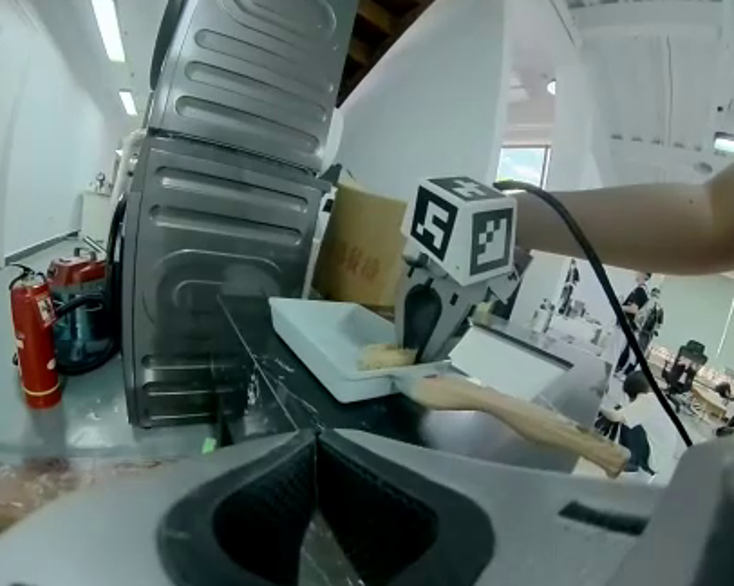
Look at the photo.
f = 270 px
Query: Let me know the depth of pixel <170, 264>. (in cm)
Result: roughly 57.0 centimeters
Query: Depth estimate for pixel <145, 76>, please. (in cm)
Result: roughly 229.5 centimeters
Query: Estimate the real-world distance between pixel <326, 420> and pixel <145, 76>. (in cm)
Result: roughly 459.4 centimeters
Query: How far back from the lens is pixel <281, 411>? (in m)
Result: roughly 0.207 meters
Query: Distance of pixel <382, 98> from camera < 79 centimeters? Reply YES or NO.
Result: NO
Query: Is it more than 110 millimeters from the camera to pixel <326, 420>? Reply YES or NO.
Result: YES
